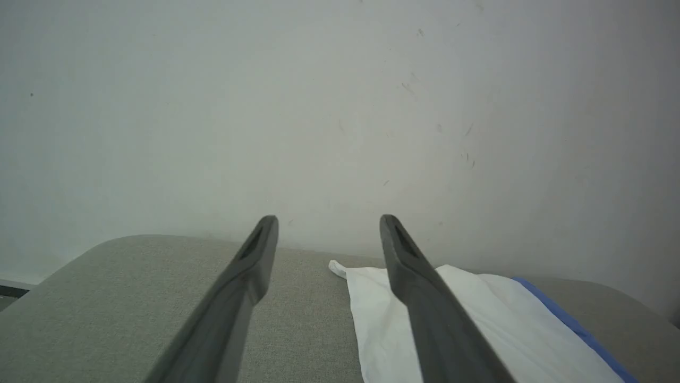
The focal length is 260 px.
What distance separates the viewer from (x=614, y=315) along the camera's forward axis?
1.414 feet

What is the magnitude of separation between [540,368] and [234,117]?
0.590 m

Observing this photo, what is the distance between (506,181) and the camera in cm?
56.5

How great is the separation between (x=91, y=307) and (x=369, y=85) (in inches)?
20.47

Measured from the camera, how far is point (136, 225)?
0.574 meters

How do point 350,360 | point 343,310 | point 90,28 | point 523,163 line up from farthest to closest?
1. point 523,163
2. point 90,28
3. point 343,310
4. point 350,360

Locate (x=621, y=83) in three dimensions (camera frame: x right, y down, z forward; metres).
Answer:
(0.575, -0.203, 0.497)

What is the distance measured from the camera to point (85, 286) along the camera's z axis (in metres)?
0.339

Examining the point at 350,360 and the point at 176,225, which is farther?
the point at 176,225

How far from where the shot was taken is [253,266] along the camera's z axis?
76 millimetres

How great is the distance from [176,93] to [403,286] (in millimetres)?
548

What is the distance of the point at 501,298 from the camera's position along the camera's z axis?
0.394 m

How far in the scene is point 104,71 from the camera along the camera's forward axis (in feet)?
1.503

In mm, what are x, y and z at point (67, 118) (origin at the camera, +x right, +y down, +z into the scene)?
(-523, -126, 486)

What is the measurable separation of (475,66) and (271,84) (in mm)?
378

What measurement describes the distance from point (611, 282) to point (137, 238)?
1.148 meters

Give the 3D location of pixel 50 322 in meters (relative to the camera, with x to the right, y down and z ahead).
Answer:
(-0.326, 0.157, 0.277)

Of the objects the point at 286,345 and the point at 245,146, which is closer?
the point at 286,345

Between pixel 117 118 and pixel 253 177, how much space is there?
10.83 inches

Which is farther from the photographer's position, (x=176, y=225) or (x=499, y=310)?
(x=176, y=225)

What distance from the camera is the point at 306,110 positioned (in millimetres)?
499

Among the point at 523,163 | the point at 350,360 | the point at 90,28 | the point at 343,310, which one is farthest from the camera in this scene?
the point at 523,163

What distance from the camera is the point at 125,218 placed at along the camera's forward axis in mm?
568
